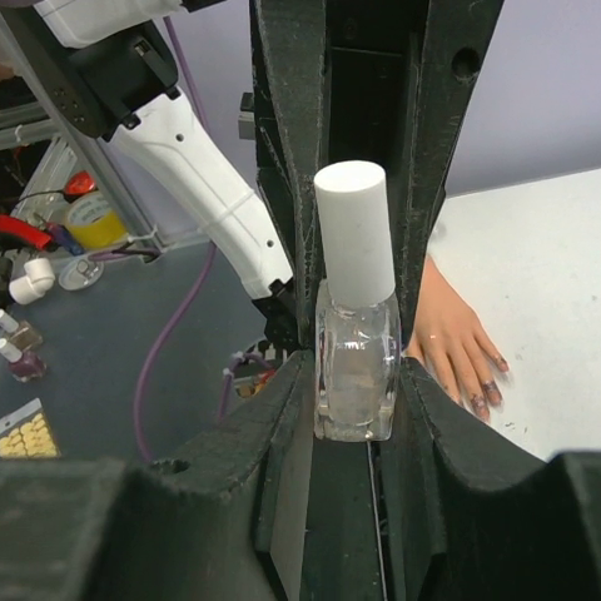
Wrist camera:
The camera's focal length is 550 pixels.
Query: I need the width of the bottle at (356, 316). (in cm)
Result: ~2.0 centimetres
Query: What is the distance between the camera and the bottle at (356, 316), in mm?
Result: ~136 millimetres
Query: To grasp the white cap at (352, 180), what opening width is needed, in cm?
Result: ~1.6 centimetres
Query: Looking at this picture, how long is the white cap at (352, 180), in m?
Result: ~0.035 metres
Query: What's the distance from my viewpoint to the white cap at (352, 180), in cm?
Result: ~12.6 centimetres
